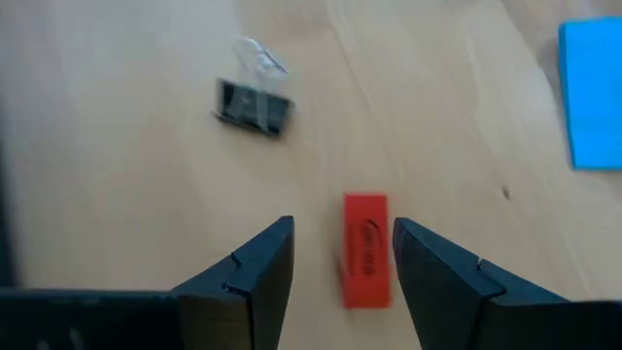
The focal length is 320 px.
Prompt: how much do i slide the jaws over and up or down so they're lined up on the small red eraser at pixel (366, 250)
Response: right 0.012 meters / down 0.016 meters

